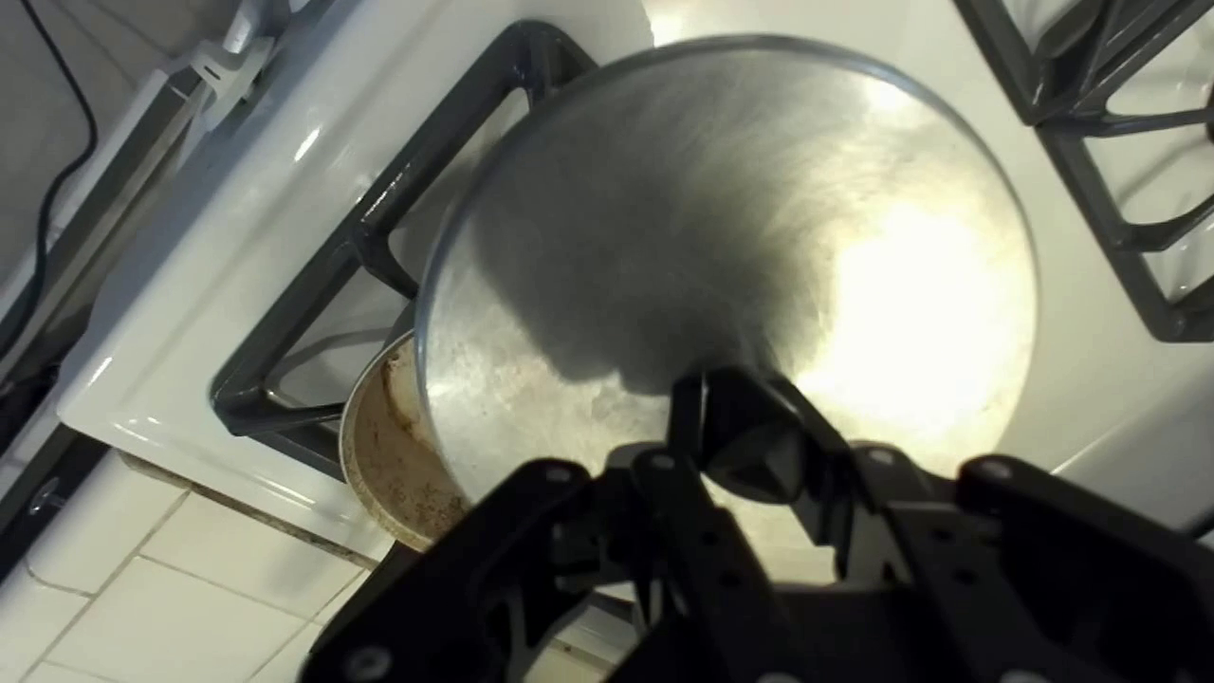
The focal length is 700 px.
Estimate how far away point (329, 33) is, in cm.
29.2
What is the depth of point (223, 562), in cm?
41.5
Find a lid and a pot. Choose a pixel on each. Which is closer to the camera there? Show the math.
Lid: at (608, 217), depth ≈ 15.4 cm
Pot: at (403, 454), depth ≈ 35.0 cm
Depths: 15.4 < 35.0
Closer to the camera: lid
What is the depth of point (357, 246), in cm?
31.9
